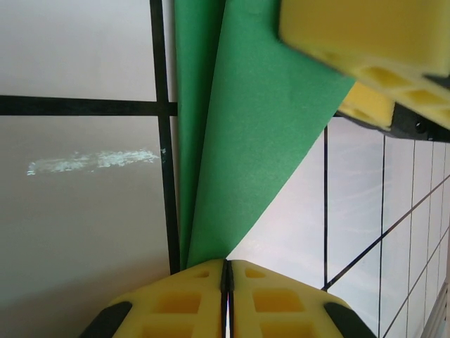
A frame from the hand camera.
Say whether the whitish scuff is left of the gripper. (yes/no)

yes

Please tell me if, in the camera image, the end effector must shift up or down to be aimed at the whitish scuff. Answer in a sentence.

In the wrist camera image, pointing straight at the whitish scuff requires the gripper to move up.

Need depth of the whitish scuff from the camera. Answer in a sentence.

The range from the camera to the whitish scuff is 0.067 m.

